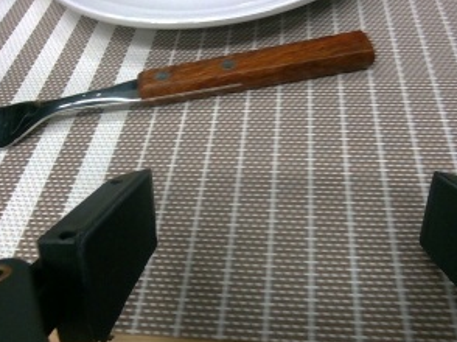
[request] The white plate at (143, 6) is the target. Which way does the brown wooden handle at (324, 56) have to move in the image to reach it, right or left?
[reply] left
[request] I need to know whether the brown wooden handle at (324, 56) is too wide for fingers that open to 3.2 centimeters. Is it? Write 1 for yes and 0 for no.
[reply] 0
